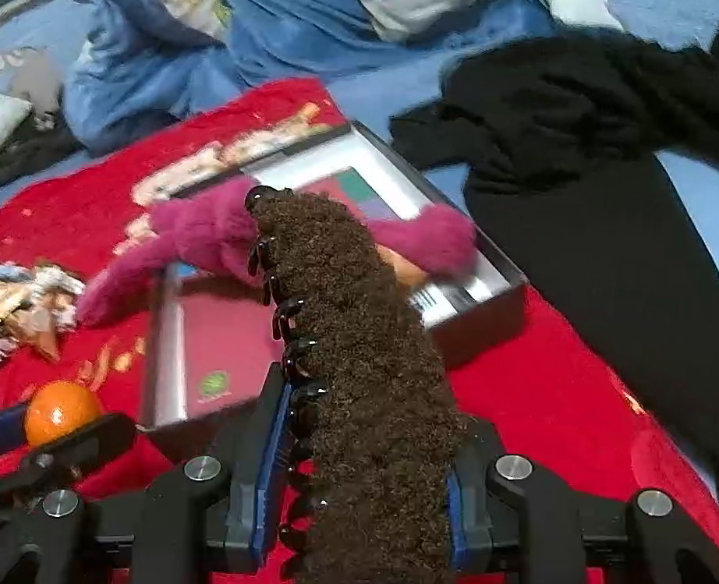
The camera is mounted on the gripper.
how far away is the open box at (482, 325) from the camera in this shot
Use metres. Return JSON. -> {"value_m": 0.238}
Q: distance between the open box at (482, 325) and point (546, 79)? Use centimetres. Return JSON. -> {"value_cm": 27.4}
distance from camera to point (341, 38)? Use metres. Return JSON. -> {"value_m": 0.881}
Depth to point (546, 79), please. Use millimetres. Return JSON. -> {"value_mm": 382}
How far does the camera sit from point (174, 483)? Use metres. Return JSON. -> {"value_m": 0.075}
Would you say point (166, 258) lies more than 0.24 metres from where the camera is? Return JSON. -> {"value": true}
